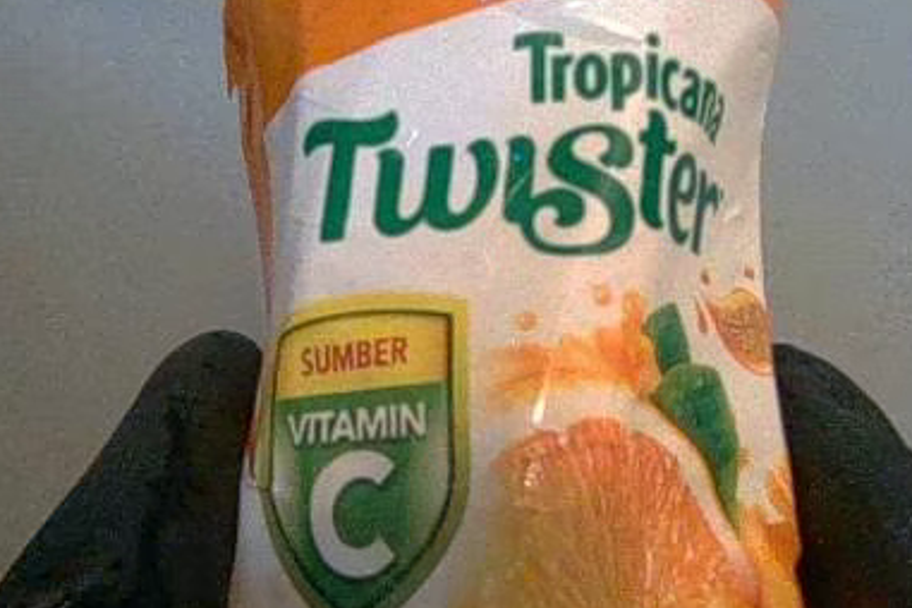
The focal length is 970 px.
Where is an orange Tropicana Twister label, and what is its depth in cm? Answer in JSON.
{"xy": [520, 460], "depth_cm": 6.6}
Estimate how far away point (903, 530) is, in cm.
6.8
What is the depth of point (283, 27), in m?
0.08
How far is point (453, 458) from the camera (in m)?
0.07
